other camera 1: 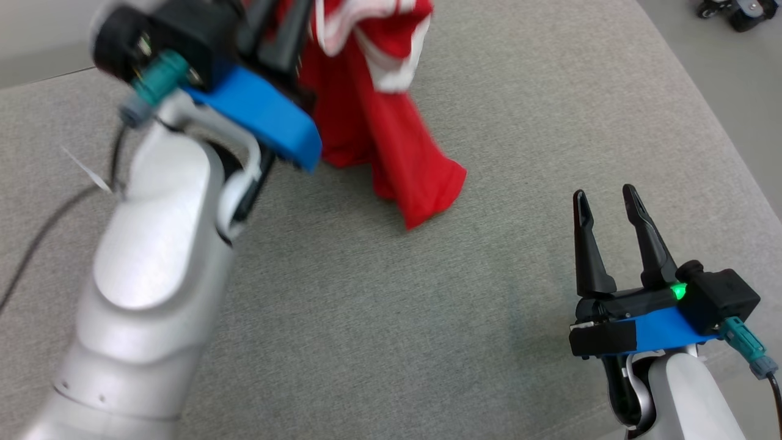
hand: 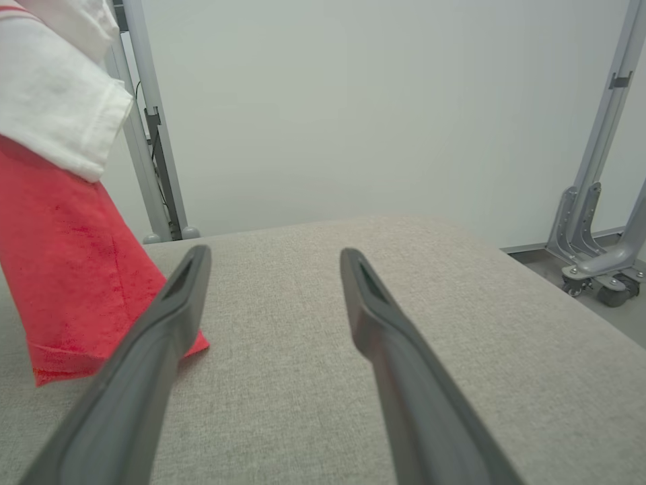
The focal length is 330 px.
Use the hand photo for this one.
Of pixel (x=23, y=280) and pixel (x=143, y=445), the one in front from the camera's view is pixel (x=143, y=445).
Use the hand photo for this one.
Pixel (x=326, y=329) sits 255 mm from the camera.
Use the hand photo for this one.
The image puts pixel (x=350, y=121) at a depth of 703 mm.
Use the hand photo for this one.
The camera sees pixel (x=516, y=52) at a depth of 723 mm.
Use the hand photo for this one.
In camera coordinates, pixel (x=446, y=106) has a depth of 737 mm.
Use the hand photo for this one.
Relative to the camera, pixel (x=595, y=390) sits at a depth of 213 mm.
